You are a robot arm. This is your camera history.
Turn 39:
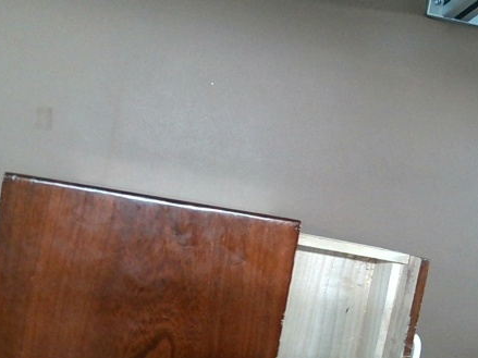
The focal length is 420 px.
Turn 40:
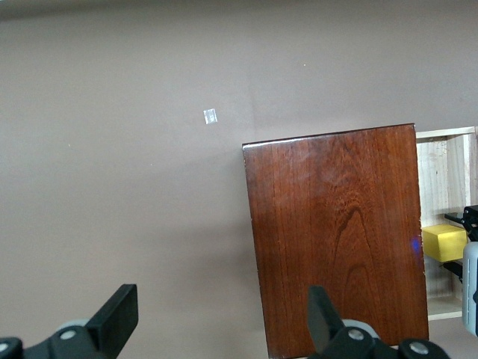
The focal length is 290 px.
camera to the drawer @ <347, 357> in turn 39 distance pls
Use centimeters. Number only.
45.8

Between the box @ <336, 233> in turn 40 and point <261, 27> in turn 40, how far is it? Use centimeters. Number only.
45.0

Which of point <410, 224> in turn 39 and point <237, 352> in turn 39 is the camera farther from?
point <410, 224> in turn 39

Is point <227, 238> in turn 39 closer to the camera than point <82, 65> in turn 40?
yes

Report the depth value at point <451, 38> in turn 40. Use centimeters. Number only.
61.2

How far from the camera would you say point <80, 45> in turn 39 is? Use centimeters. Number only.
56.3

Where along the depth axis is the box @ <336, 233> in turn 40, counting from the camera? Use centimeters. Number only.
43.5

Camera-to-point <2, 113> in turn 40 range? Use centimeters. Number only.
62.1

